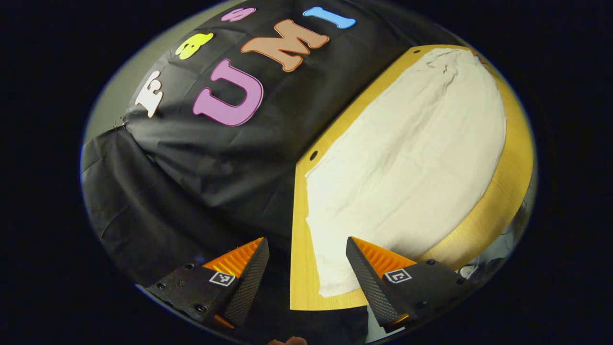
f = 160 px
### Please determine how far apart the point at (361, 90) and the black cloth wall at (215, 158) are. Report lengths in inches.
28.5 inches.

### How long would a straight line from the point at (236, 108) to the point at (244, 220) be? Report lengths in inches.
22.7 inches.

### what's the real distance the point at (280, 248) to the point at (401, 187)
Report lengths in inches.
24.9 inches.

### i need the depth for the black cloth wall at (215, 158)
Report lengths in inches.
22.1 inches.

